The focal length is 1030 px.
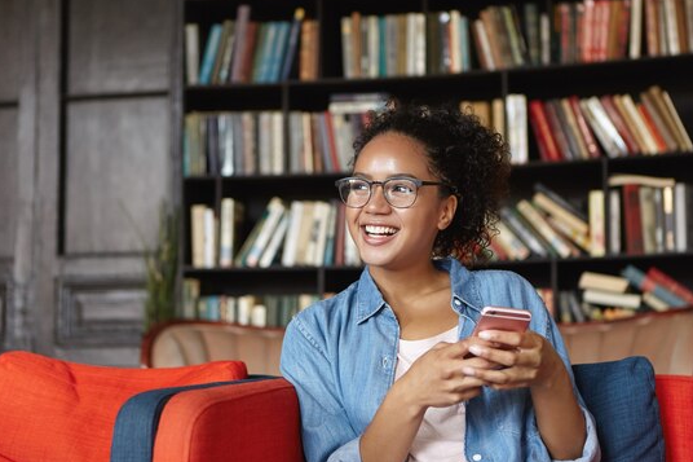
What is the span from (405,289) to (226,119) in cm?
243

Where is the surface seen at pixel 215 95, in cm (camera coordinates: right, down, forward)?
(-55, -57, 429)

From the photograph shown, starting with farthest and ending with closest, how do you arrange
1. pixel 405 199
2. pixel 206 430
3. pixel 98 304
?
pixel 98 304 → pixel 405 199 → pixel 206 430

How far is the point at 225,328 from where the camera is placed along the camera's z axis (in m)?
3.18

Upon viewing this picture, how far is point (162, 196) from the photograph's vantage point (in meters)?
4.59

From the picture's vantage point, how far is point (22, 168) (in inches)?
182

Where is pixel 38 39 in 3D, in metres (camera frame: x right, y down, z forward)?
(-1.41, -0.87, 4.68)

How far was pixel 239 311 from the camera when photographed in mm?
4157

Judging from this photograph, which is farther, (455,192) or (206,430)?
(455,192)

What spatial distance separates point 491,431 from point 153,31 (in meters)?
3.37

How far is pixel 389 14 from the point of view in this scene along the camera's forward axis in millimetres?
4375

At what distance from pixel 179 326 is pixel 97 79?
1.85 meters

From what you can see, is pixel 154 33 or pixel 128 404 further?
pixel 154 33

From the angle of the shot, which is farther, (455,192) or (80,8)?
(80,8)

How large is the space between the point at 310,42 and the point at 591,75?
1135 millimetres

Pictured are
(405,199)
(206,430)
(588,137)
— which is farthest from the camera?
(588,137)

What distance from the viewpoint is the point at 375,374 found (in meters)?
1.75

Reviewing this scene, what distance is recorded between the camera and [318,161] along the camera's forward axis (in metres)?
4.12

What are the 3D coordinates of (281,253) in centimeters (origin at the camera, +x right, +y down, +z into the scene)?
(-27, 9, 418)

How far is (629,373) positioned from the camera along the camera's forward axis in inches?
72.5

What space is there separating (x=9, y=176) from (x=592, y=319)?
2.66m

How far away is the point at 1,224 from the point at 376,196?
130 inches

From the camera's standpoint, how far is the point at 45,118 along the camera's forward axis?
4.63m
